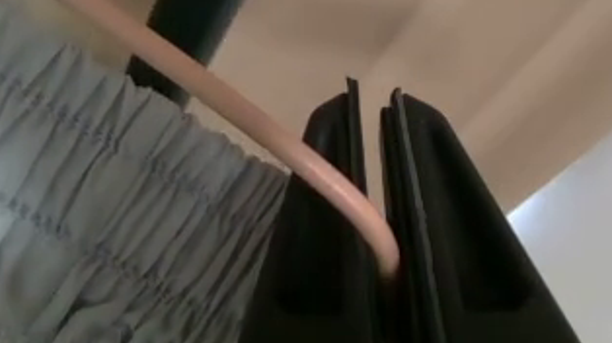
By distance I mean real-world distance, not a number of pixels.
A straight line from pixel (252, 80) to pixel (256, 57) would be 0.03 metres long.
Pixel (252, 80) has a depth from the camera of 0.74 metres.
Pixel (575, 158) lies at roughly 0.91 metres from the camera.
